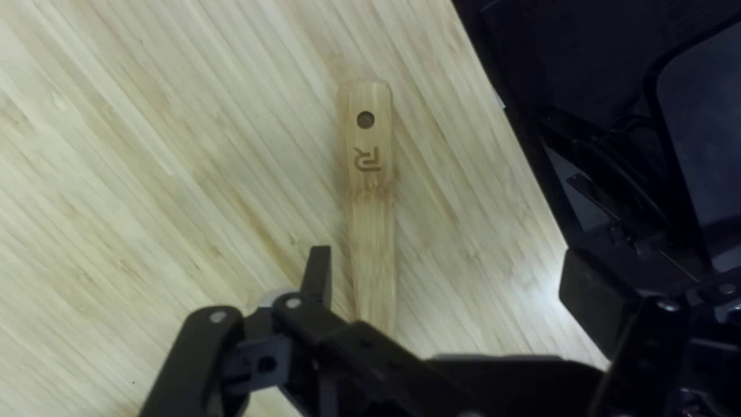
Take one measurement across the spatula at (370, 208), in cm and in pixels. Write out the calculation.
Real size ≈ 2.4 cm
Edge pixels: (345, 210), (394, 207)
Apparent size = √((394 - 345)² + (210 - 207)²) = 49 px
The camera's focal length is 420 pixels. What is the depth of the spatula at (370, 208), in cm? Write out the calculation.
Distance = focal length · real size / apparent size = 420 · 2.4 / 49 = 20.6 cm
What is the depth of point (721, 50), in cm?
26.7
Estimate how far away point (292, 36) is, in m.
0.181
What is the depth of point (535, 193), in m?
0.207
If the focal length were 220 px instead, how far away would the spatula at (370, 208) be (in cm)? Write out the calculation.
Distance = focal length · real size / apparent size = 220 · 2.4 / 49 = 10.8 cm
